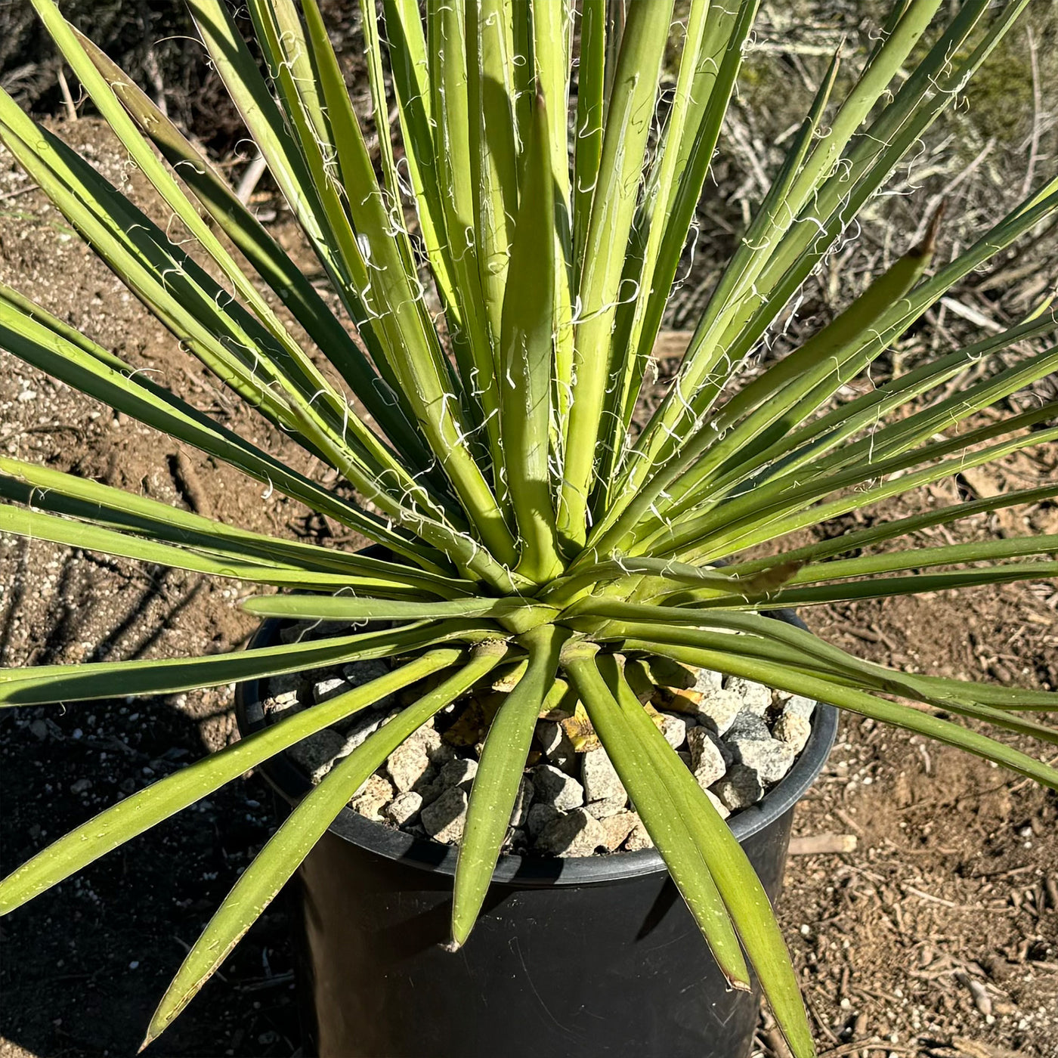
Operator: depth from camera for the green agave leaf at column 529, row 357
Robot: It's about 57.3 cm away.
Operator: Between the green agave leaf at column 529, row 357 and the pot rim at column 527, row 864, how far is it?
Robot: ~21.3 cm
